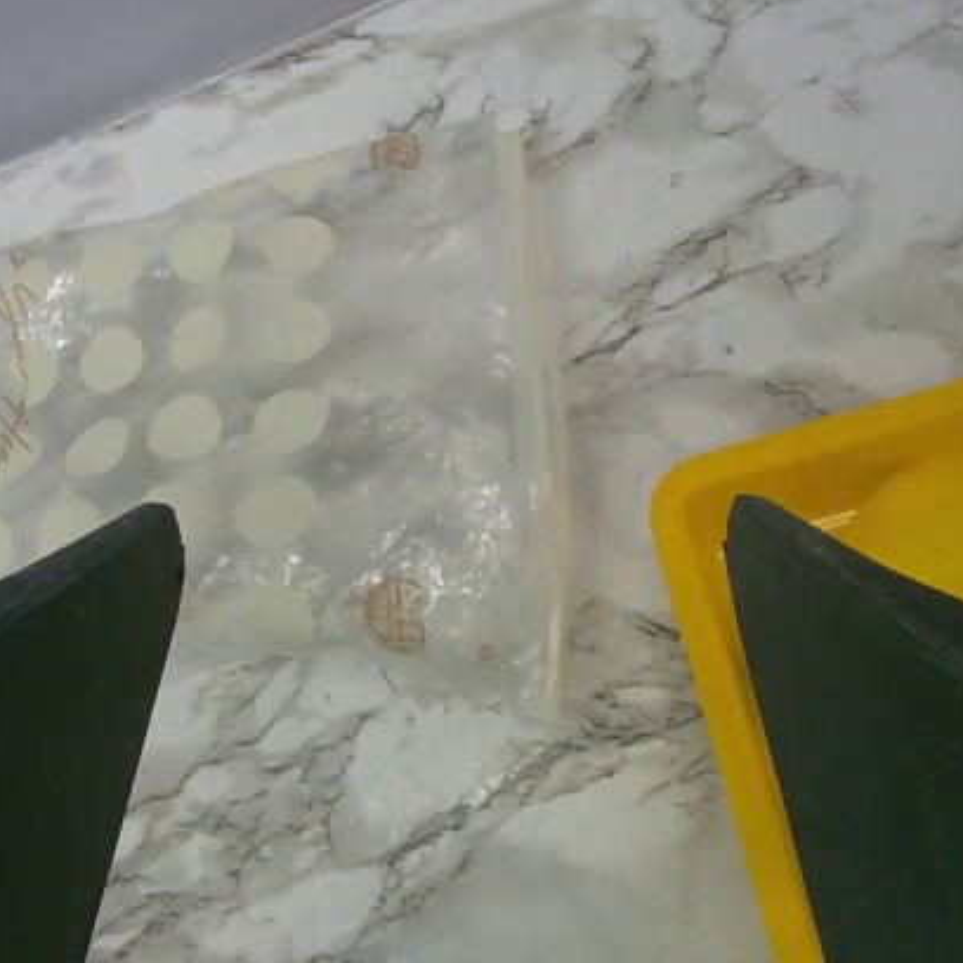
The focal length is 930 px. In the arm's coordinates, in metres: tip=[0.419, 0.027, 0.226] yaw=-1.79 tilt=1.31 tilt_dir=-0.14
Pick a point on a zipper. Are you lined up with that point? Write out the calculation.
Zipper: at (541, 400)
Spot straight below the gripper: (644, 686)
Gap right in the picture ≈ -0.033 m
Gap up in the picture ≈ 0.116 m
Picture right, in the arm's axes = (cos(yaw), sin(yaw)) = (cos(-1.79), sin(-1.79)) = (-0.217, -0.976)
Picture up, in the arm's axes = (-sin(yaw), cos(yaw)) = (0.976, -0.217)
Move = gap right × picture right + gap up × picture up = -0.033 × (-0.217, -0.976) + 0.116 × (0.976, -0.217) = (0.120, 0.007) m
Target = tip + move = (0.419, 0.027) + (0.120, 0.007) = (0.539, 0.034) m
Distance to move = √(0.120² + 0.007²) = 0.120 m
Lined up (within 0.02 m)? 0.120 ≥ 0.02, so no
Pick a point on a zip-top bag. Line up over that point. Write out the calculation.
Zip-top bag: at (258, 409)
Spot straight below the gripper: (644, 686)
Gap right in the picture ≈ -0.134 m
Gap up in the picture ≈ 0.104 m
Picture right, in the arm's axes = (cos(yaw), sin(yaw)) = (cos(-1.79), sin(-1.79)) = (-0.217, -0.976)
Picture up, in the arm's axes = (-sin(yaw), cos(yaw)) = (0.976, -0.217)
Move = gap right × picture right + gap up × picture up = -0.134 × (-0.217, -0.976) + 0.104 × (0.976, -0.217) = (0.131, 0.108) m
Target = tip + move = (0.419, 0.027) + (0.131, 0.108) = (0.550, 0.135) m
Distance to move = √(0.131² + 0.108²) = 0.170 m
Lined up already (within 0.02 m)? 0.170 ≥ 0.02, so no
